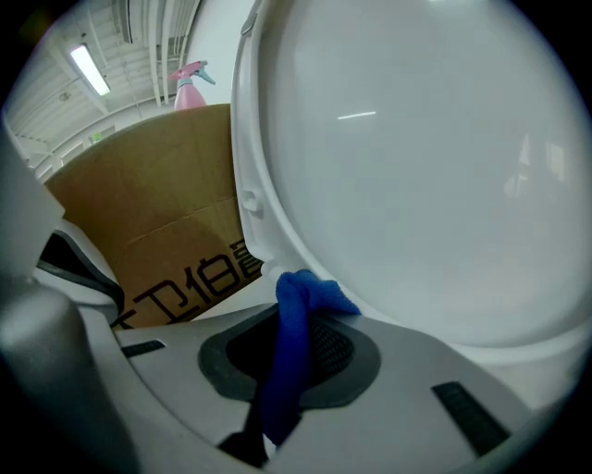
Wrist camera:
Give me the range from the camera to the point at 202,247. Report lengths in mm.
179 millimetres
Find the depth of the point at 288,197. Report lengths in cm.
11.9 centimetres
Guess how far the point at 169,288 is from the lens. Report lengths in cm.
15.7 centimetres
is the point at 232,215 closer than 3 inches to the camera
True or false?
False
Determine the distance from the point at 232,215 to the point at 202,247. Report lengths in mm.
65 millimetres
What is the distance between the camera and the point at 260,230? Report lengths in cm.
18.0 centimetres
